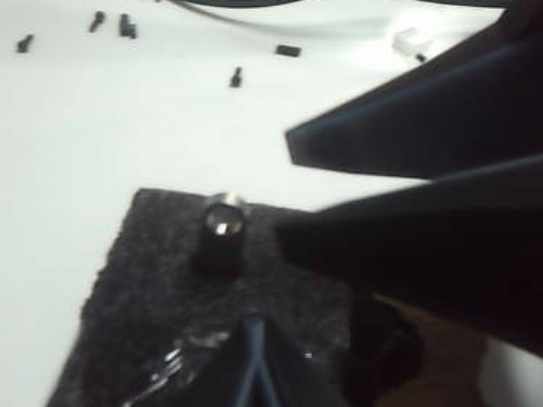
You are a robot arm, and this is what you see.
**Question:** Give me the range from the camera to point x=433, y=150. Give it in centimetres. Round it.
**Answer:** 14 centimetres

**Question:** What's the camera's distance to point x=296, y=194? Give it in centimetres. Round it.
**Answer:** 25 centimetres

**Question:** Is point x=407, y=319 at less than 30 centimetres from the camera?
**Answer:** Yes

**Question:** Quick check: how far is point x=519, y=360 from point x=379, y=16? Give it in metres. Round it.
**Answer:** 0.20 metres

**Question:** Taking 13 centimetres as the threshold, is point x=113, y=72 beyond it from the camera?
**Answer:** Yes

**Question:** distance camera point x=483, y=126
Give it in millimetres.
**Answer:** 138 millimetres

